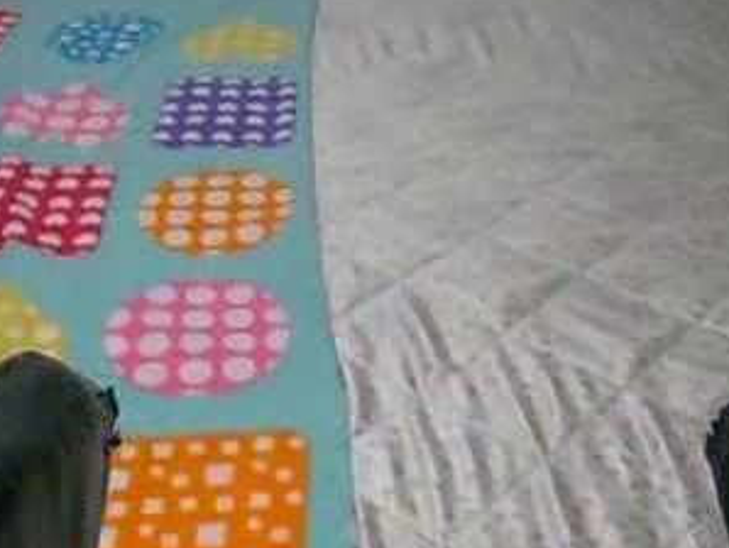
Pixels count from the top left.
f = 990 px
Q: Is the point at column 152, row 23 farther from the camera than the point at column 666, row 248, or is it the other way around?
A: The point at column 152, row 23 is more distant.
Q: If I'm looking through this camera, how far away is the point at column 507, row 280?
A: Close to 774 mm.
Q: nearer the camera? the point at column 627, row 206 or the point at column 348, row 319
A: The closer one is the point at column 348, row 319.
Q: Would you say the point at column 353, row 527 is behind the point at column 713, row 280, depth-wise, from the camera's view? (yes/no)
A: no
